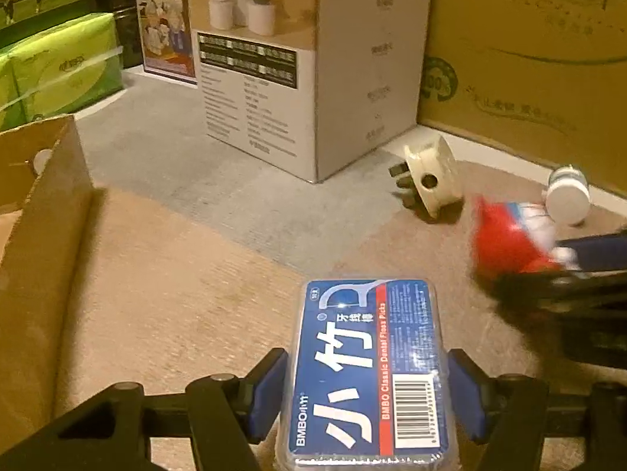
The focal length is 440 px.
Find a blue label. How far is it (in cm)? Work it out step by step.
Location: (369, 389)
Opposite edges: (296, 369), (440, 367)
Span in pixels = sqrt((440 - 296)^2 + (369 - 367)^2) = 144 px
Real span: about 4.5 cm
Depth = focal length * real span / span in pixels = 440 * 4.5 / 144 = 13.8 cm
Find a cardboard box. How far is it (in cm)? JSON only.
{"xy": [309, 44], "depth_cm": 23.1}
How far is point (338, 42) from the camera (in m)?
0.244
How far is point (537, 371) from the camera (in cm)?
18.9
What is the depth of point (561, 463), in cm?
14.8
